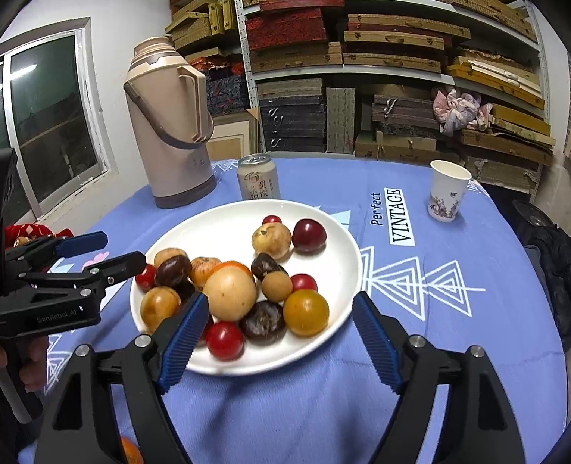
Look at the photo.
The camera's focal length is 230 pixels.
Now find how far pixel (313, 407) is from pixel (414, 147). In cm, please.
127.5 centimeters
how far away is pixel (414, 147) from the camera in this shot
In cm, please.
104.3 centimeters
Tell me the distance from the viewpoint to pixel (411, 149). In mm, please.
1044 millimeters
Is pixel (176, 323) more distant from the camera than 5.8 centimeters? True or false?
true
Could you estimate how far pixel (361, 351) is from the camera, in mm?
173 millimeters
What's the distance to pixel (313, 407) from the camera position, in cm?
13.8 centimeters
